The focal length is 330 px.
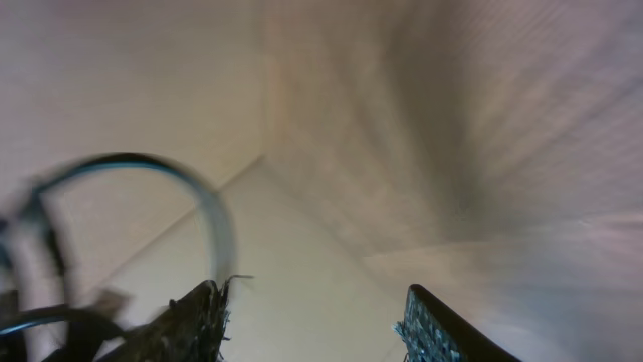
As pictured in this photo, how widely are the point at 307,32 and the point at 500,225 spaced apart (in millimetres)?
285

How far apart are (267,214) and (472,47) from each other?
73.6cm

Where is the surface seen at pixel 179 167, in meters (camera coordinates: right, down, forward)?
(-0.241, -0.020, 0.561)

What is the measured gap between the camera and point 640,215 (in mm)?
218

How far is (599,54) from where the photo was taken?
17.3cm

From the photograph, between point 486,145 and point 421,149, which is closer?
point 486,145

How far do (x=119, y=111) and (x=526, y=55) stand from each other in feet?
1.237

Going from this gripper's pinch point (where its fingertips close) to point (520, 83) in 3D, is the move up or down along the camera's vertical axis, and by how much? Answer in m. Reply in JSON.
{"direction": "up", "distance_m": 0.098}

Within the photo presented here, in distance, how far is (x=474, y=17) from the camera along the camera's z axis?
0.207m

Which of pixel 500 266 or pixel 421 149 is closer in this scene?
pixel 421 149

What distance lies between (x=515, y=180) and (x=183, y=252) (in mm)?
778

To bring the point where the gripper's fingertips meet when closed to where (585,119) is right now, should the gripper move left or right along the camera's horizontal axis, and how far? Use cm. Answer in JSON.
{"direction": "right", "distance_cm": 16.6}

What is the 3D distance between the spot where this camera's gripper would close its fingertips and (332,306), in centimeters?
81.7

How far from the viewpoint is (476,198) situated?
33.2 centimetres

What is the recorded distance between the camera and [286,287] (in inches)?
33.48

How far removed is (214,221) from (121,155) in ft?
1.539

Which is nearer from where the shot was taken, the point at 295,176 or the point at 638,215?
the point at 638,215

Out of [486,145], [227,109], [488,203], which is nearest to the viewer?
[486,145]

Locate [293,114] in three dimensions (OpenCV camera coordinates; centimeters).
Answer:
(-4.0, -10.4, 52.2)

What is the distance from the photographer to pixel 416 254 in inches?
21.98

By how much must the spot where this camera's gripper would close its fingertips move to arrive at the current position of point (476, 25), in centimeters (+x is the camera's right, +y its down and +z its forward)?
(10.3, -13.4, 11.5)

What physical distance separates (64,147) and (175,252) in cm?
54.9

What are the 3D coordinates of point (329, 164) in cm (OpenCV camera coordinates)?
(1.8, -2.5, 56.2)

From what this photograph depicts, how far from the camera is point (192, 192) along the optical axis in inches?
27.50

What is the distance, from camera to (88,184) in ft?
1.346

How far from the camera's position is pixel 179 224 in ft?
2.766

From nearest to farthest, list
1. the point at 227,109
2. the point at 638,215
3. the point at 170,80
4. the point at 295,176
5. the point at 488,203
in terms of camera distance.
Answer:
the point at 638,215
the point at 488,203
the point at 170,80
the point at 227,109
the point at 295,176
